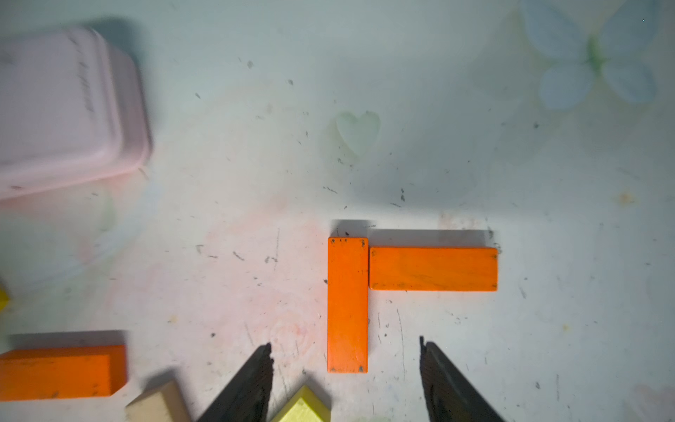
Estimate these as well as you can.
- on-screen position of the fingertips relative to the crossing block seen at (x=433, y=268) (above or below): below
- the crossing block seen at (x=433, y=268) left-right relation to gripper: right
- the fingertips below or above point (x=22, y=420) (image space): above
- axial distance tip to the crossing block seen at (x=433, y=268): 7.2 centimeters
